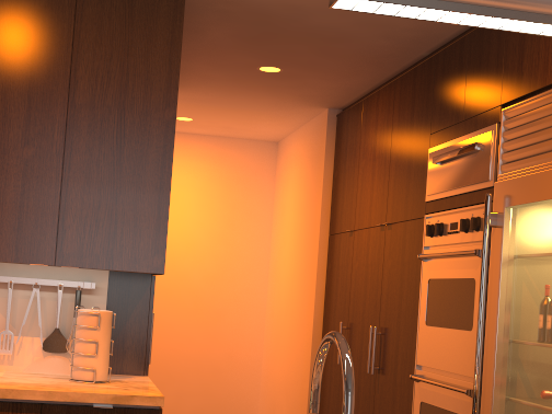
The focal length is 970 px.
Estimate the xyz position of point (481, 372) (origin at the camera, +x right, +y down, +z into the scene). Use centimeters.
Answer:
(82, 66, 387)

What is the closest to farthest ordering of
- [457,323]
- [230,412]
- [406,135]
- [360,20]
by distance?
[457,323], [360,20], [406,135], [230,412]

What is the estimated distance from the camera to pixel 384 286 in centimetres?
518

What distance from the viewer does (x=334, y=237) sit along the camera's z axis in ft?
20.6

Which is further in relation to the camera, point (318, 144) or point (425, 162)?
point (318, 144)

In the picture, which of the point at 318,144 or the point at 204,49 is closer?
the point at 204,49

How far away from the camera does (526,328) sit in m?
3.55

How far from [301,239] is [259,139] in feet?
4.47

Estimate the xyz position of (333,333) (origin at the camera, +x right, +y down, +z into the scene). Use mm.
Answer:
(107, 237, 1809)

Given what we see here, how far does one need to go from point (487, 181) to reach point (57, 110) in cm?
177

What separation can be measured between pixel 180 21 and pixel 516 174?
1.50 m

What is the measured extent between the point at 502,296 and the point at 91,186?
5.53 feet

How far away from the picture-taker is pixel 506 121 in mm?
3892

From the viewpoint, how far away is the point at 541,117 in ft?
11.9

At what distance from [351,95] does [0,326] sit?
9.26 feet

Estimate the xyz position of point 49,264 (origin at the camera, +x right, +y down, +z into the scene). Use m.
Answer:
(-0.91, 0.23, 3.88)

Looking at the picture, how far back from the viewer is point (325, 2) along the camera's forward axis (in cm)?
423

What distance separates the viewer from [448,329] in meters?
4.23

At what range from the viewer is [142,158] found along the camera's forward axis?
13.1ft

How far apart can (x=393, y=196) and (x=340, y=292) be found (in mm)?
1057

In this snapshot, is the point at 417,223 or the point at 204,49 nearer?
the point at 417,223

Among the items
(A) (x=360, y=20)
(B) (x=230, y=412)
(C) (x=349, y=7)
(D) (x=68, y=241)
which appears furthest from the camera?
(B) (x=230, y=412)

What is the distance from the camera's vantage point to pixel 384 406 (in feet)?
16.4
